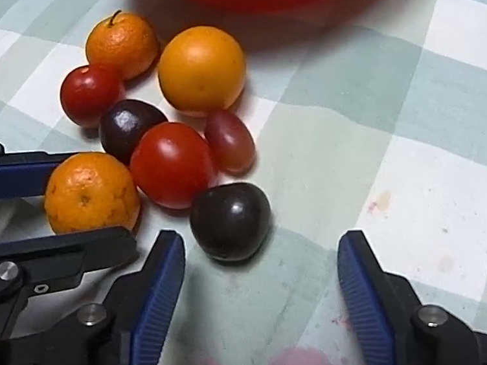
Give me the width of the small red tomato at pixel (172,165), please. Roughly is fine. 3 cm
